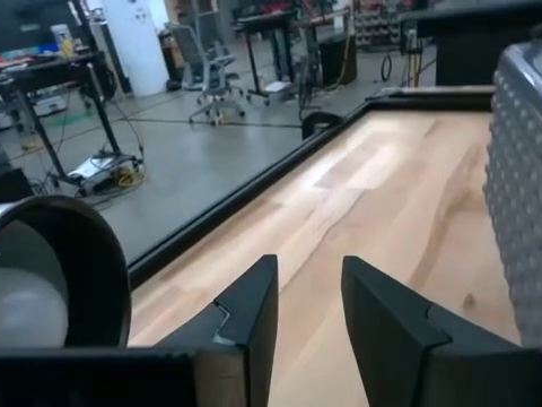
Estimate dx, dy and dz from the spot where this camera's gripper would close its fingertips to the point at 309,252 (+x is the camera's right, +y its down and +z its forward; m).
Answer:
(0.024, 0.025, 0.227)

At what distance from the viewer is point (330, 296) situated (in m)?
0.286

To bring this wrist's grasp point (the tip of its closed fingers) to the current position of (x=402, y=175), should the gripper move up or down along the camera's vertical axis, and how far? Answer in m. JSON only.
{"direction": "up", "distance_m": 0.053}

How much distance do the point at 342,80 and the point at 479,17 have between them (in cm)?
323.5

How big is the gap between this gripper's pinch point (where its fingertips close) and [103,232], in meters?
0.147

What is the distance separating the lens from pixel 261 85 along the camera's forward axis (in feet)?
14.436

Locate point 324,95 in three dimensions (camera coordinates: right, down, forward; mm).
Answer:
(578, -1161, 3937)

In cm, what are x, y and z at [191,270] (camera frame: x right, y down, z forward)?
(-7.7, 6.5, 35.4)

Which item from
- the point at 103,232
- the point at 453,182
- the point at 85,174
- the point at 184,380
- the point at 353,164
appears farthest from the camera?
the point at 85,174

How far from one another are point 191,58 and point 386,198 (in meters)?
4.232

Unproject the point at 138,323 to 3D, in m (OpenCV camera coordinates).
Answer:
(-0.113, 0.102, 0.310)

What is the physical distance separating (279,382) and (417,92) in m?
0.656

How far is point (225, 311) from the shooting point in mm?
70

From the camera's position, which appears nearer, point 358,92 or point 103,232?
point 103,232

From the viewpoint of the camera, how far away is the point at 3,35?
8.906 feet

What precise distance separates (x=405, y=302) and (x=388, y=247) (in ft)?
0.850

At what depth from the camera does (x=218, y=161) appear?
2.925 meters

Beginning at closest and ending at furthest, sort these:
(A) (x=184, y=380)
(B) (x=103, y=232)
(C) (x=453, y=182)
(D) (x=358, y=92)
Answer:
(A) (x=184, y=380), (B) (x=103, y=232), (C) (x=453, y=182), (D) (x=358, y=92)

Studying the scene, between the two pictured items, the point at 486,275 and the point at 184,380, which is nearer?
the point at 184,380

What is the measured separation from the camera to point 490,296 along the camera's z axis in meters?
0.252

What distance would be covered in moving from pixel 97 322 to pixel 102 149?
3.296 m

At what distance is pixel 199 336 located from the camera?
0.200 feet

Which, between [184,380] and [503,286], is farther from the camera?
[503,286]

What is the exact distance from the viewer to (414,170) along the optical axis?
1.456 ft

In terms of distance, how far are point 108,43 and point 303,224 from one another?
488.4cm

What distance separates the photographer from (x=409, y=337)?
6.3cm

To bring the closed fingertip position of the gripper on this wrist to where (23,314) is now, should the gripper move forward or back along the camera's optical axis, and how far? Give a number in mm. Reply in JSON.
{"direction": "forward", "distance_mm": 68}
